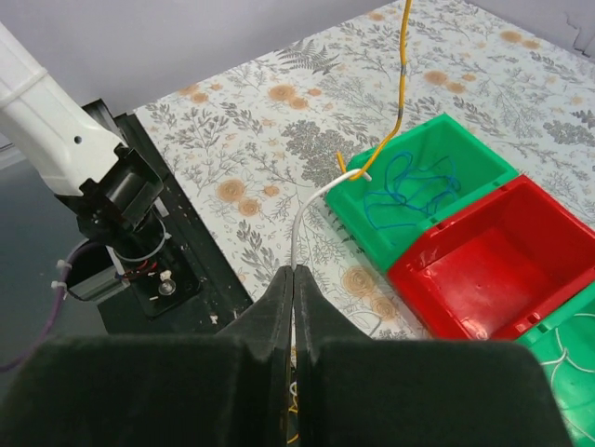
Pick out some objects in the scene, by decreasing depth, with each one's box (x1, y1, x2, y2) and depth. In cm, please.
1. blue cable: [364, 151, 461, 230]; 48.7 cm
2. green plastic bin: [326, 115, 518, 273]; 45.6 cm
3. red plastic bin: [388, 176, 595, 340]; 41.9 cm
4. green plastic bin: [517, 283, 595, 447]; 34.6 cm

